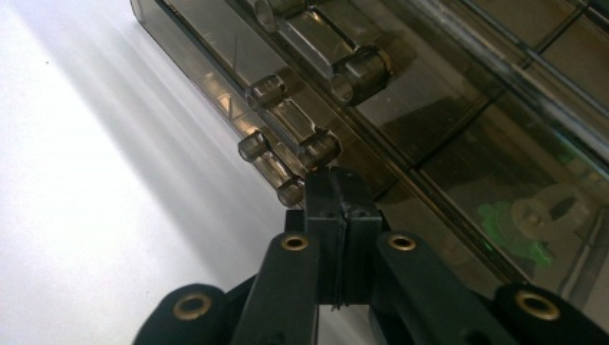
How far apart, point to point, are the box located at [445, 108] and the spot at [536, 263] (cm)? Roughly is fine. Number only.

4

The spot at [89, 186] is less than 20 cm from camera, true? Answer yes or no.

Yes.

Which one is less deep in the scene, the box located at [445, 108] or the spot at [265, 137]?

box located at [445, 108]

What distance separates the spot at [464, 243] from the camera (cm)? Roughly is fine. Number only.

7

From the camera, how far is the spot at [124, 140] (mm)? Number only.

139

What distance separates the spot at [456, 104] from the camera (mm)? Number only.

61

